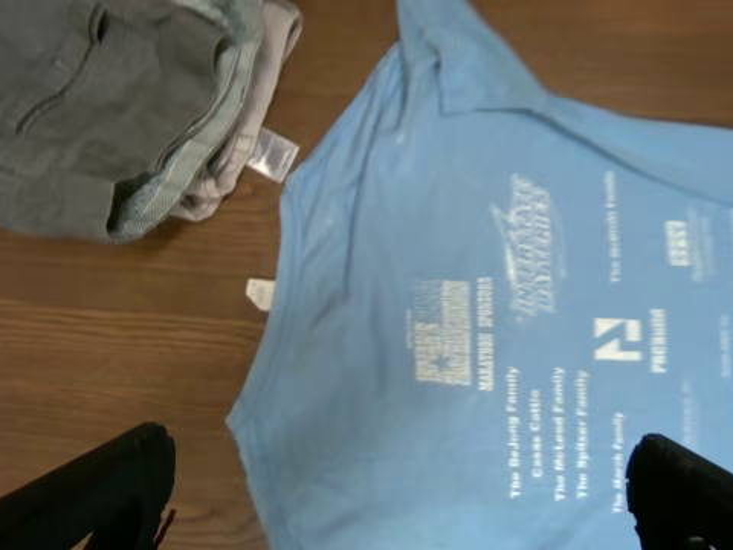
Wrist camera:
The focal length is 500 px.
How far must I translate sideways so my jaws align with the small white tag seen at (260, 292)? Report lengths in cm. Answer in JSON. Use signs: + is right.
Answer: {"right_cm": -12.8}
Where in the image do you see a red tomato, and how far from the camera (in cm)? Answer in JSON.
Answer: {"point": null, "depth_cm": null}
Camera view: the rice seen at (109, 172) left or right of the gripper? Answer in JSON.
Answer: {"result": null}
